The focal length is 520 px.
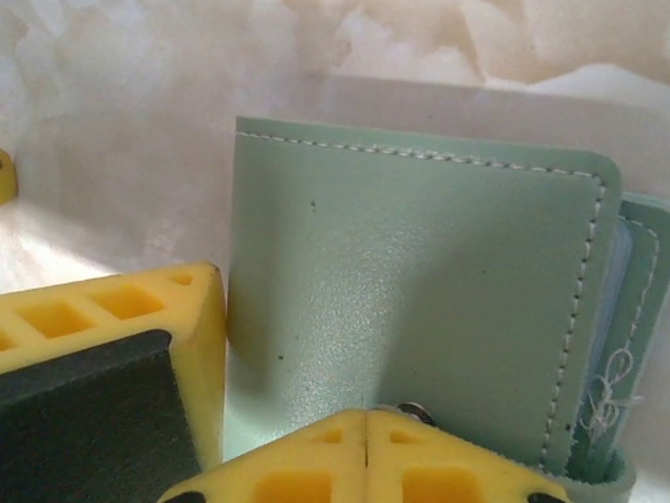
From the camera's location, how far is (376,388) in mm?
92

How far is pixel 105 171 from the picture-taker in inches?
5.60

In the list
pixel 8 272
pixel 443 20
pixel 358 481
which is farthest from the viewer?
pixel 8 272

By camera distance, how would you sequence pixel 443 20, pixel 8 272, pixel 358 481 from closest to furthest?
pixel 358 481, pixel 443 20, pixel 8 272

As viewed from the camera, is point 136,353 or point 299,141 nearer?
point 136,353

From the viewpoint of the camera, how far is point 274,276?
101 mm

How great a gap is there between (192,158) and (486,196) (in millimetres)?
76

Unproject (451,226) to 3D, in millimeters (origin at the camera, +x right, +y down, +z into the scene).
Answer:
(18, -4, 80)

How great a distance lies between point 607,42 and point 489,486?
0.220 feet

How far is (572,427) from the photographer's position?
76 millimetres

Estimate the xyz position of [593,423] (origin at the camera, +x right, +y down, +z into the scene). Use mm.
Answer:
(43, 29, 83)

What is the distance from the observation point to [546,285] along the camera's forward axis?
2.93 inches

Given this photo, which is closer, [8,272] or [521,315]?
[521,315]

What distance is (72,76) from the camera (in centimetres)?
14.0

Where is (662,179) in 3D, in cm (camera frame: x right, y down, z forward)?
(5.1, -1.1, 7.6)

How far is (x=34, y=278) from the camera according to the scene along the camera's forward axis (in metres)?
0.17

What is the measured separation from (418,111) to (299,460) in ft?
0.20

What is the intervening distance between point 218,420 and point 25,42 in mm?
123

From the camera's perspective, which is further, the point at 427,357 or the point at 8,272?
the point at 8,272

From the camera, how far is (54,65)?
0.14 meters

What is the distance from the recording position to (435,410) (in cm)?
8.7

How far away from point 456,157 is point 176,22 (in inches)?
3.04

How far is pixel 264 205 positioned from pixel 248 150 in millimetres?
11
